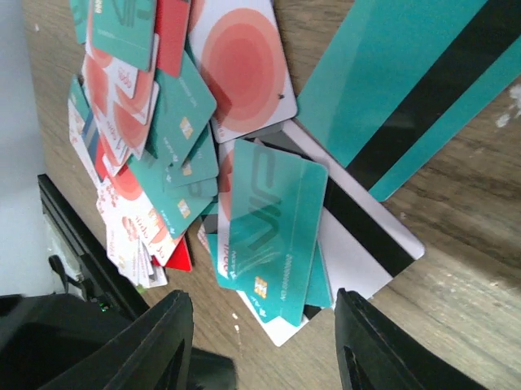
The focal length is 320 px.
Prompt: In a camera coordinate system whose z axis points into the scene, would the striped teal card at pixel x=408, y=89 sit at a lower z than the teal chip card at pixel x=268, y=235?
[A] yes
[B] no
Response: A

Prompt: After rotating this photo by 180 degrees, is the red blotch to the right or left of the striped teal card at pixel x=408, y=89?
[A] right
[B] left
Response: A

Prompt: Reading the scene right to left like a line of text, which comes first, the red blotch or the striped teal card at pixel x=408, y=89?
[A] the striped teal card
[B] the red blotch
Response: A

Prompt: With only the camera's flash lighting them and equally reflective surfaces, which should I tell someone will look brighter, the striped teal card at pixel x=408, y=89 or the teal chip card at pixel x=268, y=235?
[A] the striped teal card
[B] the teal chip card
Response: A

